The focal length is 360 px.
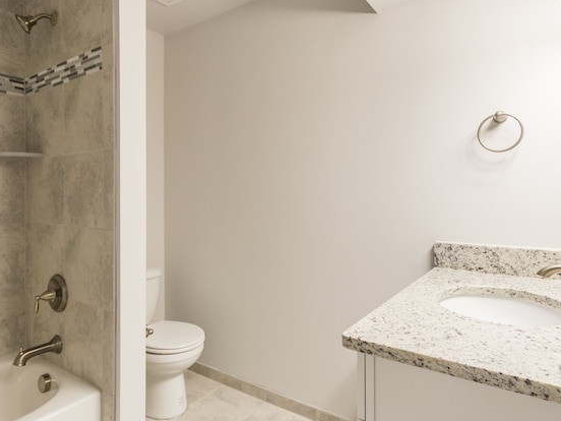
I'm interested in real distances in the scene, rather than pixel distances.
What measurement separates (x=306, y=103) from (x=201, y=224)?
3.52ft

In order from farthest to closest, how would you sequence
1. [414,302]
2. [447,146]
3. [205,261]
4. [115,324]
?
[205,261] > [447,146] > [115,324] > [414,302]

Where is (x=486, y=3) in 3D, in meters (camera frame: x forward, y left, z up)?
(1.52, -0.86, 0.86)

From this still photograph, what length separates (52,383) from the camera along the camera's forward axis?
1412mm

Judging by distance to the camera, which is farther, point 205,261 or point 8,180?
point 205,261

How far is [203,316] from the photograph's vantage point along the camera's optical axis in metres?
2.48

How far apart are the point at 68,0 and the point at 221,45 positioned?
106cm

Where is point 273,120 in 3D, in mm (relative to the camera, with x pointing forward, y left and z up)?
(2119, 40, 530)

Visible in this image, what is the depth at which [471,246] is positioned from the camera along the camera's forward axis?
1.55 meters

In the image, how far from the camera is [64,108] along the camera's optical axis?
1.44 m

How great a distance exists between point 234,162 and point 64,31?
1.12 meters

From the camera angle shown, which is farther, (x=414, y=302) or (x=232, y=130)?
(x=232, y=130)

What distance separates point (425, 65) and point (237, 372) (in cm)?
205

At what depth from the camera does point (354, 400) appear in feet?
6.20

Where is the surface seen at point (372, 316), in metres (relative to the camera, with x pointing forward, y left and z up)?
(0.94, -0.23, -0.27)

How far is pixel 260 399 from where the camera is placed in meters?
2.21

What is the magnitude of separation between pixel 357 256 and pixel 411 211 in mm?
356

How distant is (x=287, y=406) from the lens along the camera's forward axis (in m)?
2.11

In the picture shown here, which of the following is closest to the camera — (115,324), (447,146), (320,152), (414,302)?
(414,302)

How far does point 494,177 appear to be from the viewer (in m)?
1.53

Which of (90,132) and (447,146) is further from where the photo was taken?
(447,146)

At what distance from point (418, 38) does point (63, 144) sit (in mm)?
1622

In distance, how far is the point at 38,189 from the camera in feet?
5.27
